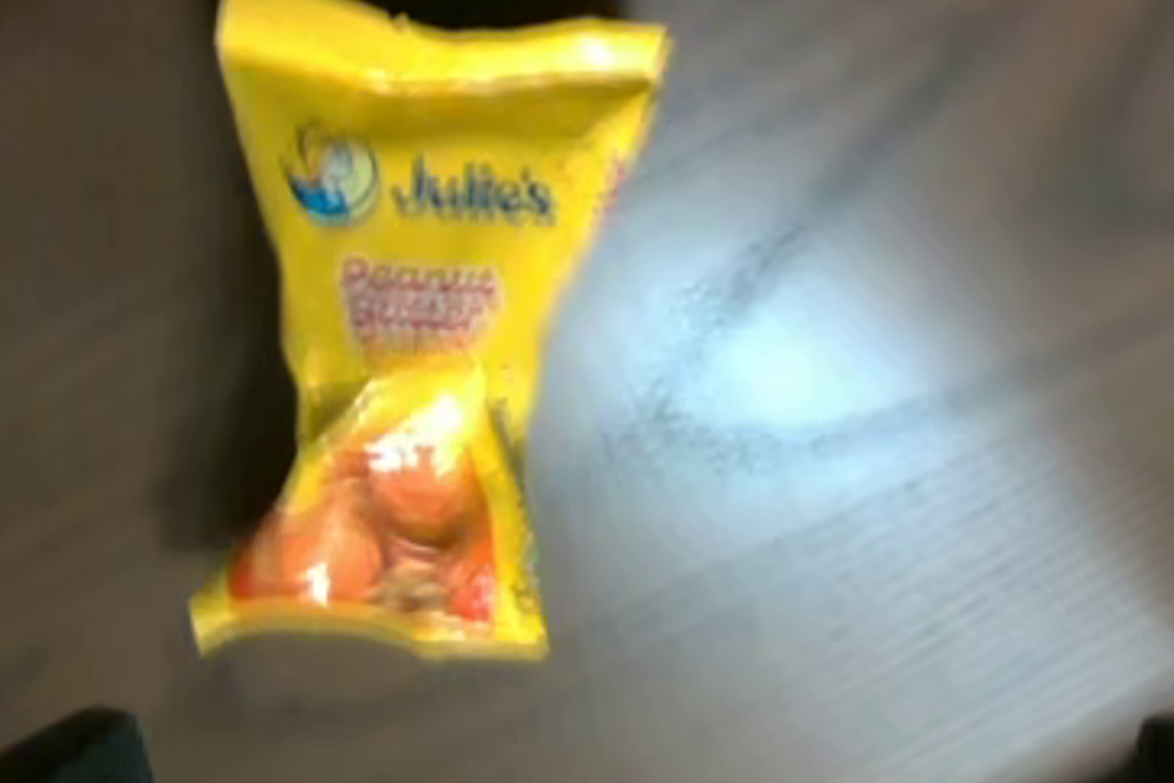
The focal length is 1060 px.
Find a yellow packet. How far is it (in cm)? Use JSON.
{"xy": [441, 140], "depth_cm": 15.2}
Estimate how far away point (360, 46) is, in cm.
14.7
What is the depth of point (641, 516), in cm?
21.8
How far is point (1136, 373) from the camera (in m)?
0.222
